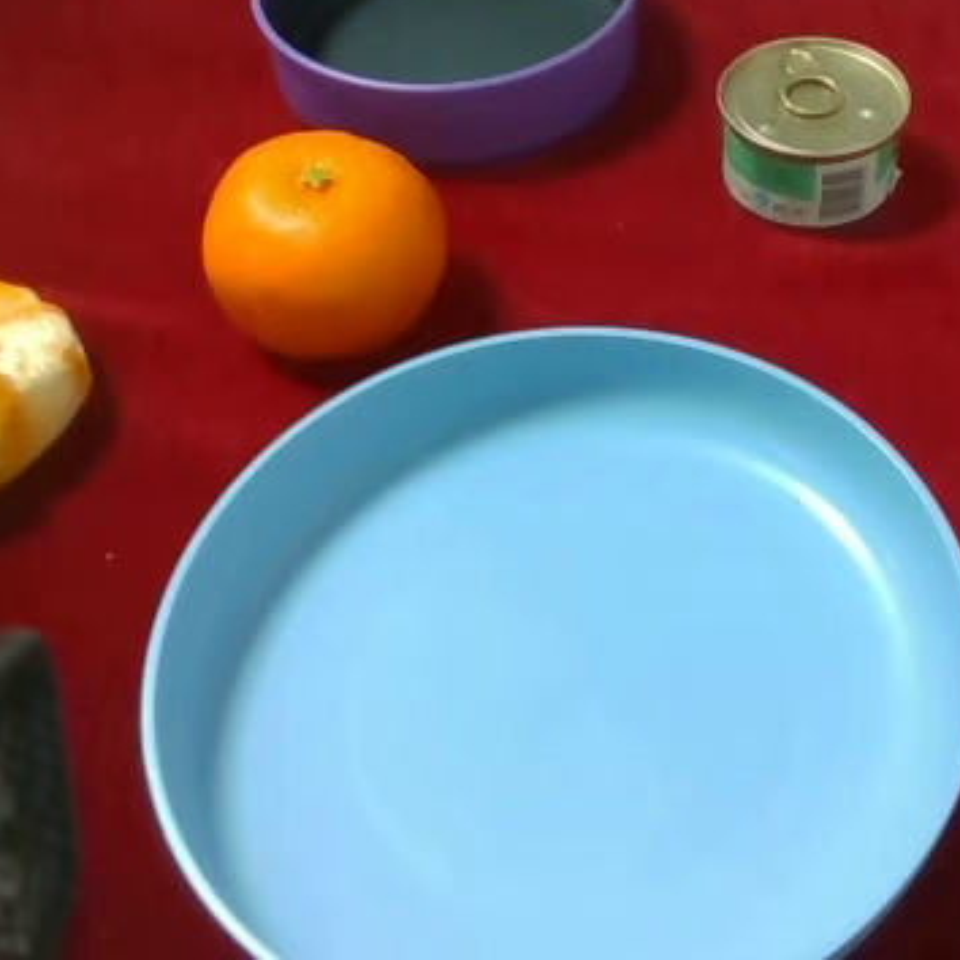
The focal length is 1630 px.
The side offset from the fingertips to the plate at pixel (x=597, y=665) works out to 1.5 centimetres to the left.
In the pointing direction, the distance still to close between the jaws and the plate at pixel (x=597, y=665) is 24.5 centimetres.
